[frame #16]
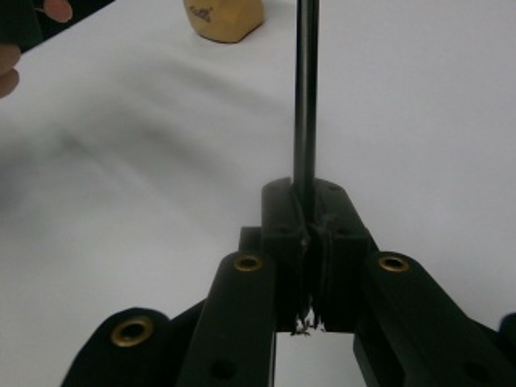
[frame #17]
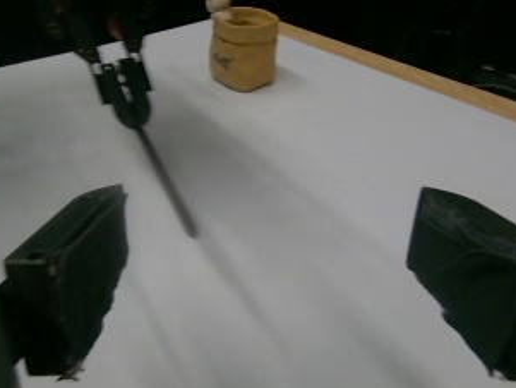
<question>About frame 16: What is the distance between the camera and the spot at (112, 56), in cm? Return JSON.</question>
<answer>{"answer_cm": 41.0}</answer>
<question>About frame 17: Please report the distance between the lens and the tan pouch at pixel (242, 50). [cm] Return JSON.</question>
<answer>{"answer_cm": 41.2}</answer>
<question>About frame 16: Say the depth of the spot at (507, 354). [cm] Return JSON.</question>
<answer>{"answer_cm": 5.5}</answer>
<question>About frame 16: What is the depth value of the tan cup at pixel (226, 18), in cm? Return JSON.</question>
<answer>{"answer_cm": 34.7}</answer>
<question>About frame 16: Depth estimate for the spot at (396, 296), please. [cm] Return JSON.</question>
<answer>{"answer_cm": 6.3}</answer>
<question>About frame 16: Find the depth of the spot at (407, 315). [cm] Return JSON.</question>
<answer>{"answer_cm": 5.8}</answer>
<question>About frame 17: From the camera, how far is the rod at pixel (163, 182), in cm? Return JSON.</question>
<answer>{"answer_cm": 31.3}</answer>
